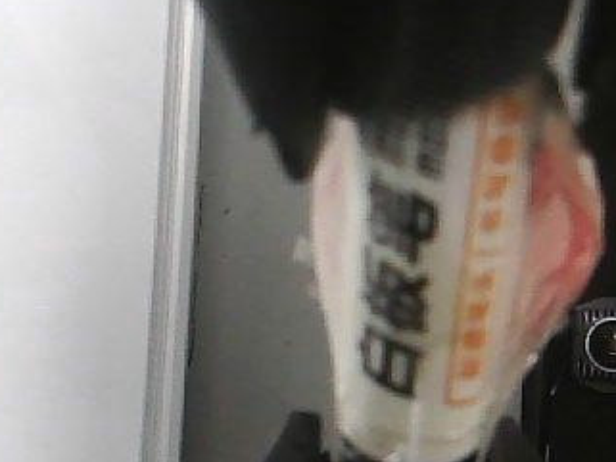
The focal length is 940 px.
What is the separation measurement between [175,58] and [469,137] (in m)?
0.32

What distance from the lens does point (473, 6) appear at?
0.07m

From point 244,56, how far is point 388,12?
0.01 m

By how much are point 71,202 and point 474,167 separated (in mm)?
282

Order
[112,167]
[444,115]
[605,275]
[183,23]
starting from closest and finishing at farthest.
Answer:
[444,115] → [112,167] → [183,23] → [605,275]

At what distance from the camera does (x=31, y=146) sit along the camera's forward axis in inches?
13.21

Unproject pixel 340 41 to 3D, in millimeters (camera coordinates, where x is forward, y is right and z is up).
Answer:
(76, 3, 15)

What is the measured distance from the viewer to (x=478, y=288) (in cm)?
8.9

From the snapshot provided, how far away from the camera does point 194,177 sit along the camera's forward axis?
0.39 metres

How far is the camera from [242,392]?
1.05 metres

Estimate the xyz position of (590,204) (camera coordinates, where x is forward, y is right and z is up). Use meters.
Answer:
(0.098, 0.030, 0.003)

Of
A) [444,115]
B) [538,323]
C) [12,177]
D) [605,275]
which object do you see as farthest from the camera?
[605,275]

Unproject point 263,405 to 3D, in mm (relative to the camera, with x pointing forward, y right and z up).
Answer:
(1049, -49, -194)

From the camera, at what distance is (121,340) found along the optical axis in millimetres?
362

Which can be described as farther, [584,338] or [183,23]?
[584,338]

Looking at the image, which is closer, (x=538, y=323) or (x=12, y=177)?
(x=538, y=323)

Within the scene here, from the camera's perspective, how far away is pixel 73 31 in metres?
0.35

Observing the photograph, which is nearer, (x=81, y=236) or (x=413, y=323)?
(x=413, y=323)

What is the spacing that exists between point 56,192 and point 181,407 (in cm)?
9.9

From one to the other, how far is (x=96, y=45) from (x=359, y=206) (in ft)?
0.95

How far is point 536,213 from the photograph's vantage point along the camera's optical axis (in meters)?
0.09

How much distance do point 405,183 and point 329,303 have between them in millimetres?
19

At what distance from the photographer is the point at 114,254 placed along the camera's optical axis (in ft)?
1.18
